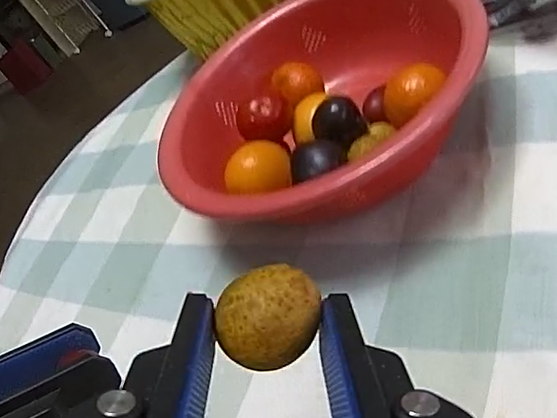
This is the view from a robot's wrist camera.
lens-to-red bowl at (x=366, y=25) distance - 32 centimetres
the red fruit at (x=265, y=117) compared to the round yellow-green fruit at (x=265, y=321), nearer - the round yellow-green fruit
